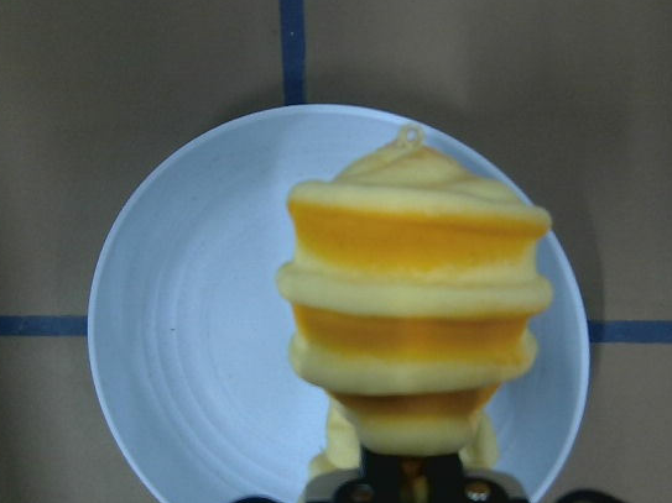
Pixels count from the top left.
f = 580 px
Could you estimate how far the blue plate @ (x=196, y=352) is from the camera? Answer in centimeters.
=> 26.4 centimeters
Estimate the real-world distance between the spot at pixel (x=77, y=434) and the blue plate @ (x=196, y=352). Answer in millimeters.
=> 80 millimeters
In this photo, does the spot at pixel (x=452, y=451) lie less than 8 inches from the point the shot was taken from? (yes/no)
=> Yes
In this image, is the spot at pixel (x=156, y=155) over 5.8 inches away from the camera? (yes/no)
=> Yes
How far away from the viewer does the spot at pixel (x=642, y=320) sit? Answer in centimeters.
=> 23.3 centimeters
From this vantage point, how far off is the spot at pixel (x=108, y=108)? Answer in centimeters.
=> 25.1 centimeters
